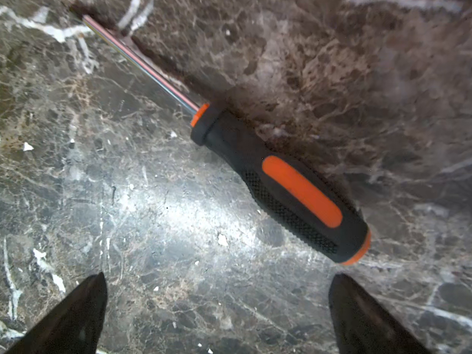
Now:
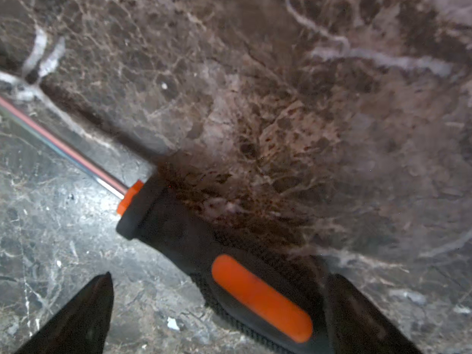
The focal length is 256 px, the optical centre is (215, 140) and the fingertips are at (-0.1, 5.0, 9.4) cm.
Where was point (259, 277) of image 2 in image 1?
[302, 173]
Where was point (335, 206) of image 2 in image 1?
[366, 127]
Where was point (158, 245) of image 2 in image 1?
[220, 147]
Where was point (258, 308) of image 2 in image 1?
[299, 196]
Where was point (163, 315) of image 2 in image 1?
[215, 233]
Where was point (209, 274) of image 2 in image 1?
[260, 168]
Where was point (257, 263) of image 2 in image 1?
[300, 165]
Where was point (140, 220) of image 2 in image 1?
[209, 125]
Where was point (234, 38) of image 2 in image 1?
out of view
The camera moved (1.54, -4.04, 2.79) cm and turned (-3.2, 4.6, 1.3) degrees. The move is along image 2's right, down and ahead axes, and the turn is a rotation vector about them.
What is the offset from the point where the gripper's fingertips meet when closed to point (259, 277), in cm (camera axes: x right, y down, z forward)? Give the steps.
In image 1: (302, 173)
Lens distortion: small
Without the rotation = (302, 173) rotated by (3.2, -4.6, -1.3) degrees = (280, 156)
Parallax in y = 156 − 277 = -121 px
Pixels from centre = 156 − 140 = 16 px
Depth = (focal length × move down − pixels from centre × move ahead) ÷ parallax = (256 × (-4.04) − 16 × 2.79) ÷ (-121) = (-1034.24 − 44.64) ÷ (-121) = -1078.88 ÷ (-121) = 8.9 cm
Right of the camera ≈ 1.5 cm
Down from the camera ≈ 4.4 cm
Offset = (right, down, depth) − fingertips = (1.5, 4.4, 8.9) − (-0.1, 5.0, 9.4) = (1.6, -0.6, -0.5) cm
Would closing now pinch that exact spot? yes
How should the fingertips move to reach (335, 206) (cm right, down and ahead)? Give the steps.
In image 1: (366, 127)
Lens distortion: small
Without the rotation = (366, 127) rotated by (3.2, -4.6, -1.3) degrees = (340, 110)
Parallax in y = 110 − 206 = -96 px
Pixels from centre = 110 − 140 = -30 px
Depth = (focal length × move down − pixels from centre × move ahead) ÷ parallax = (256 × (-4.04) − (-30) × 2.79) ÷ (-96) = (-1034.24 − (-83.7)) ÷ (-96) = -950.54 ÷ (-96) = 9.9 cm
Right of the camera ≈ 4.6 cm
Down from the camera ≈ 2.3 cm
Offset = (right, down, depth) − fingertips = (4.6, 2.3, 9.9) − (-0.1, 5.0, 9.4) = (4.7, -2.7, 0.5) cm
Would closing now pinch that exact spot? no
